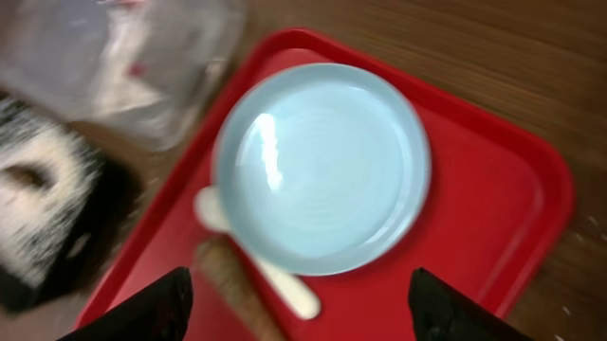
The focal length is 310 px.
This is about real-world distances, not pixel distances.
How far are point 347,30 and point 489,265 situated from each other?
245 millimetres

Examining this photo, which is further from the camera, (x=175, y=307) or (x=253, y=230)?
(x=253, y=230)

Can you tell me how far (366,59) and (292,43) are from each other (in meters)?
0.080

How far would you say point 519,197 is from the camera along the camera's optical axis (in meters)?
0.241

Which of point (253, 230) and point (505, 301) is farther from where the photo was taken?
point (253, 230)

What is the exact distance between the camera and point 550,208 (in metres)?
0.228

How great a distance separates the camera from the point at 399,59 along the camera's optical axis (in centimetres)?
28.7

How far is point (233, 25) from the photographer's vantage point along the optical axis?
1.079 ft

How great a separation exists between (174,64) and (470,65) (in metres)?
0.271

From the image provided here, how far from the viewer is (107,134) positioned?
357mm

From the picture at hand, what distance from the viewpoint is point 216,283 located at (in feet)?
0.853

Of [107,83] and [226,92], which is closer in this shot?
[226,92]

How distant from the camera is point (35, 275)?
34.4 centimetres

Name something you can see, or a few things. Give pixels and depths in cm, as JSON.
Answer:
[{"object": "red tray", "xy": [493, 189], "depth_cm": 24.6}, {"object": "pale blue plate", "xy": [322, 166], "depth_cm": 28.1}, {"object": "white spoon", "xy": [213, 210], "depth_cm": 29.7}]

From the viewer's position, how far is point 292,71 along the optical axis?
28.8 centimetres

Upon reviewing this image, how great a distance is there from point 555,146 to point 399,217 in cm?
13.6

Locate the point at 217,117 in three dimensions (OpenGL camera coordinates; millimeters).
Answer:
(-83, 52, -310)

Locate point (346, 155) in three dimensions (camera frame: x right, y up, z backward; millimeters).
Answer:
(42, 13, -277)
